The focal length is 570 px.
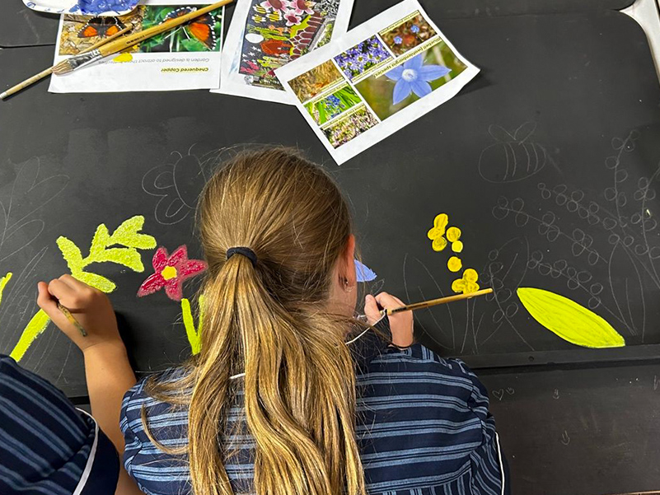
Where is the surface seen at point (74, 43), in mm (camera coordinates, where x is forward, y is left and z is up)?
(1059, 472, 378)

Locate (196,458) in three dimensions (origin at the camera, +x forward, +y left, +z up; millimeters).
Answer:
(549, 128, -203)

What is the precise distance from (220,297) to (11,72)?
76 centimetres

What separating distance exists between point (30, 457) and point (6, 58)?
2.53ft

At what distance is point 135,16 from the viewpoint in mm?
1081

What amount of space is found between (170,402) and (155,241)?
38 centimetres

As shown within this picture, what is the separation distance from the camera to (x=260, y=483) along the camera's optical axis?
53 centimetres

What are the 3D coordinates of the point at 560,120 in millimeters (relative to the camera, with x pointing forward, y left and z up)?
(971, -399, 219)

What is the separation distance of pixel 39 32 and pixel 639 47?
1107mm

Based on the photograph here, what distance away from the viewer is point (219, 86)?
1.02 meters

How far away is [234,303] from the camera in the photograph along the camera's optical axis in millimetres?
556

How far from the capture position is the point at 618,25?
1029mm

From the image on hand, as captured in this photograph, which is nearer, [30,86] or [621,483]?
[621,483]

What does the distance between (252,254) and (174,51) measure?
2.08ft

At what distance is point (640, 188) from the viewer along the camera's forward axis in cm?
93

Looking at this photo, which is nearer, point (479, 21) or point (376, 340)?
point (376, 340)

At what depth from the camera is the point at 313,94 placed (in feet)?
3.29

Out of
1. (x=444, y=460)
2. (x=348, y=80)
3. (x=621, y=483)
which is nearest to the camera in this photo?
(x=444, y=460)

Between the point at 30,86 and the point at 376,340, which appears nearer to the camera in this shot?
the point at 376,340

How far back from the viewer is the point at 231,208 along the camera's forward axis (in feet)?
1.99

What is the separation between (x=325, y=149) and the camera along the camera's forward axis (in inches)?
38.0

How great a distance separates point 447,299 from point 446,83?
1.38 feet

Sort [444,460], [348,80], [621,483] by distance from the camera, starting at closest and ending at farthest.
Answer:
[444,460] < [621,483] < [348,80]
